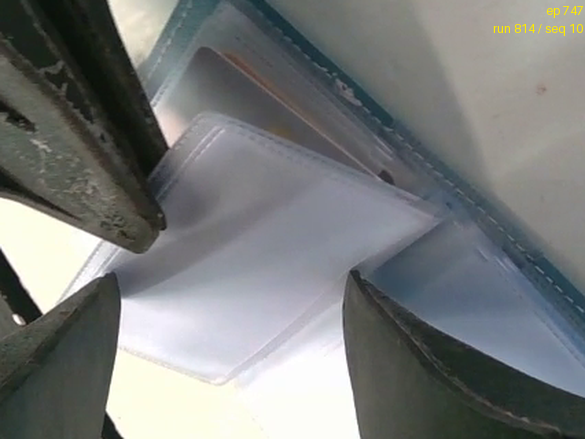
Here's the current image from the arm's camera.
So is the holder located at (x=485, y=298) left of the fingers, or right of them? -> right
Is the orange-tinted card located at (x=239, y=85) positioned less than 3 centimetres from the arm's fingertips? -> Nope
